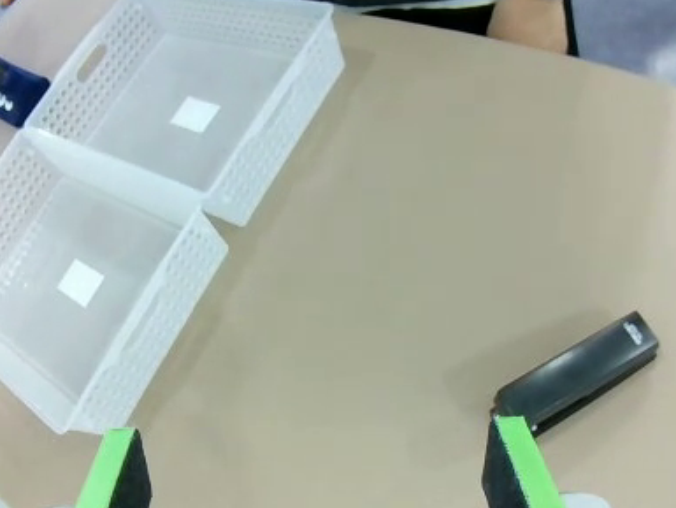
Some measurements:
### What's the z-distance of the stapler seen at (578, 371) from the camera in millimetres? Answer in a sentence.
It's about 372 millimeters away.

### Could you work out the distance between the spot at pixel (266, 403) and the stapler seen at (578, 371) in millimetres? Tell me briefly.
Around 234 millimeters, point to point.

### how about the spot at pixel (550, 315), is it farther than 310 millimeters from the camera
Yes

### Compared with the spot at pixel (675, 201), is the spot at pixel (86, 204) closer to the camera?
No

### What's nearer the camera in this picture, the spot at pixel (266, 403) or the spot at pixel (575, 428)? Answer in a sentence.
It looks like the spot at pixel (575, 428) is nearer.

